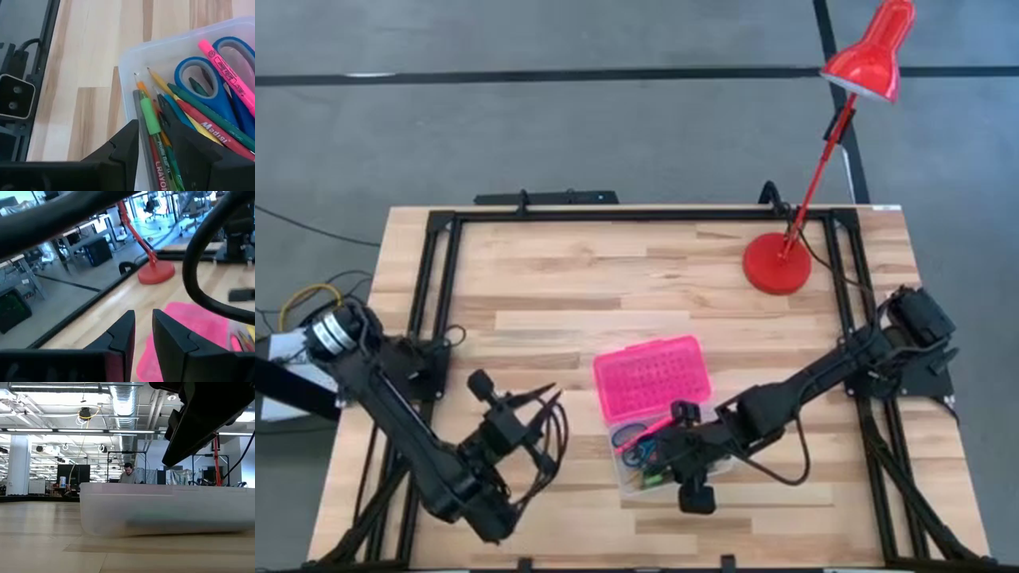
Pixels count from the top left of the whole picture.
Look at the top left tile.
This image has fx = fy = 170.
gripper translation to the supply box near (127, 79): 0.9 inches left; 0.2 inches up; 3.8 inches forward
fingertip plane to the green-grip pencil near (147, 119): 1.7 inches
